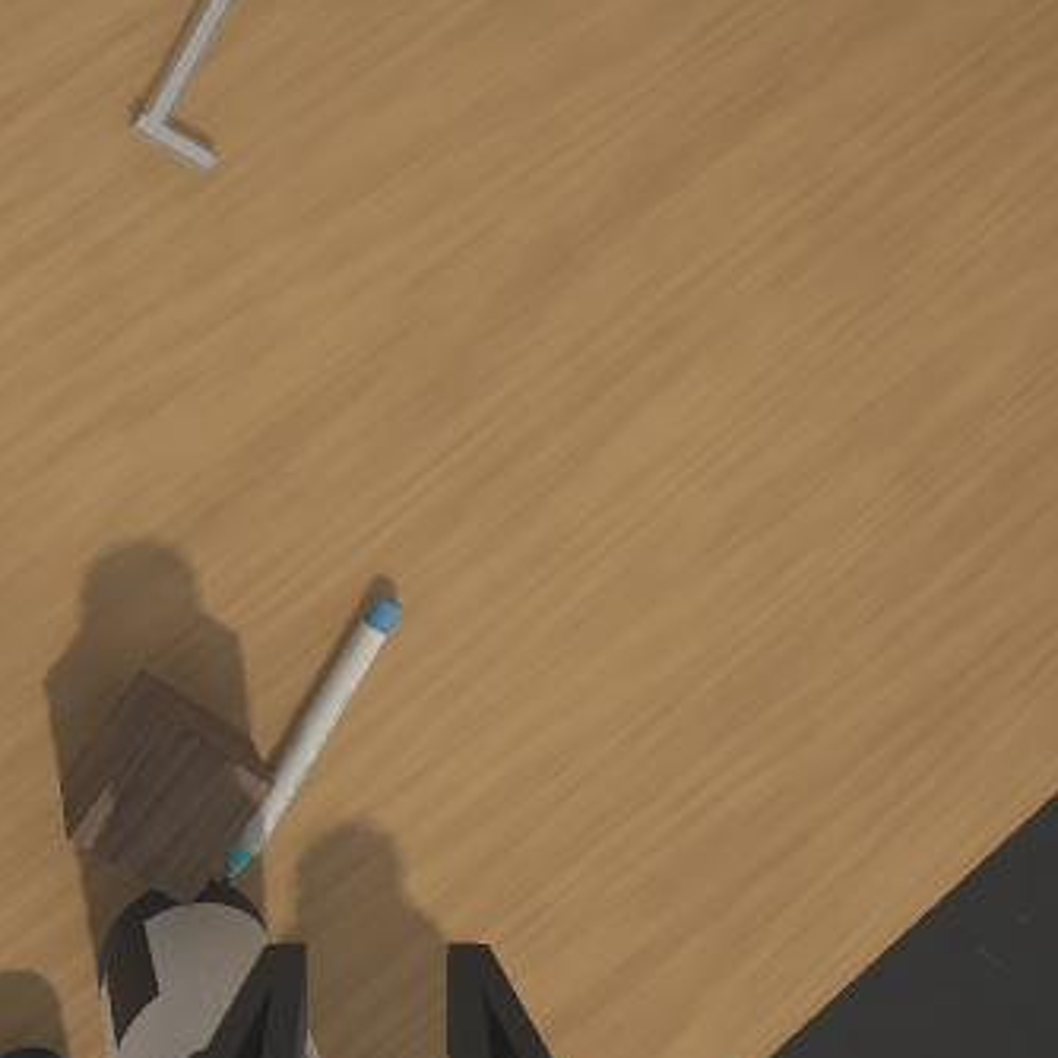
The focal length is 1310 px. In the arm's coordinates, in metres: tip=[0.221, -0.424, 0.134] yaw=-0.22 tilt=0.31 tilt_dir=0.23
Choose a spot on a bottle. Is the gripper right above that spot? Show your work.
Bottle: at (178, 1005)
Where the gripper would land: (152, 552)
Gap right in the picture ≈ -0.001 m
Gap up in the picture ≈ -0.099 m
Picture right, in the arm's axes = (cos(yaw), sin(yaw)) = (cos(-0.22), sin(-0.22)) = (0.976, -0.218)
Picture up, in the arm's axes = (-sin(yaw), cos(yaw)) = (0.218, 0.976)
Move = gap right × picture right + gap up × picture up = -0.001 × (0.976, -0.218) + (-0.099) × (0.218, 0.976) = (-0.023, -0.096) m
Target = tip + move = (0.221, -0.424) + (-0.023, -0.096) = (0.198, -0.520) m
Distance to move = √((-0.023)² + (-0.096)²) = 0.099 m
Lined up (within 0.02 m)? 0.099 ≥ 0.02, so no
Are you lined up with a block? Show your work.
Block: at (163, 790)
Where the gripper would land: (152, 552)
Gap right in the picture ≈ -0.002 m
Gap up in the picture ≈ -0.054 m
Picture right, in the arm's axes = (cos(yaw), sin(yaw)) = (cos(-0.22), sin(-0.22)) = (0.976, -0.218)
Picture up, in the arm's axes = (-sin(yaw), cos(yaw)) = (0.218, 0.976)
Move = gap right × picture right + gap up × picture up = -0.002 × (0.976, -0.218) + (-0.054) × (0.218, 0.976) = (-0.014, -0.052) m
Target = tip + move = (0.221, -0.424) + (-0.014, -0.052) = (0.207, -0.476) m
Distance to move = √((-0.014)² + (-0.052)²) = 0.054 m
Lined up (within 0.02 m)? 0.054 ≥ 0.02, so no
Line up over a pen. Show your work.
Pen: at (315, 730)
Where the gripper would land: (152, 552)
Gap right in the picture ≈ 0.045 m
Gap up in the picture ≈ -0.053 m
Picture right, in the arm's axes = (cos(yaw), sin(yaw)) = (cos(-0.22), sin(-0.22)) = (0.976, -0.218)
Picture up, in the arm's axes = (-sin(yaw), cos(yaw)) = (0.218, 0.976)
Move = gap right × picture right + gap up × picture up = 0.045 × (0.976, -0.218) + (-0.053) × (0.218, 0.976) = (0.032, -0.062) m
Target = tip + move = (0.221, -0.424) + (0.032, -0.062) = (0.253, -0.486) m
Distance to move = √(0.032² + (-0.062)²) = 0.070 m
Lined up before the move (within 0.02 m)? 0.070 ≥ 0.02, so no
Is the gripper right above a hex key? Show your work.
Hex key: at (188, 68)
Where the gripper would land: (152, 552)
Gap right in the picture ≈ 0.009 m
Gap up in the picture ≈ 0.132 m
Picture right, in the arm's axes = (cos(yaw), sin(yaw)) = (cos(-0.22), sin(-0.22)) = (0.976, -0.218)
Picture up, in the arm's axes = (-sin(yaw), cos(yaw)) = (0.218, 0.976)
Move = gap right × picture right + gap up × picture up = 0.009 × (0.976, -0.218) + 0.132 × (0.218, 0.976) = (0.038, 0.127) m
Target = tip + move = (0.221, -0.424) + (0.038, 0.127) = (0.259, -0.297) m
Distance to move = √(0.038² + 0.127²) = 0.133 m
Lined up (within 0.02 m)? 0.133 ≥ 0.02, so no
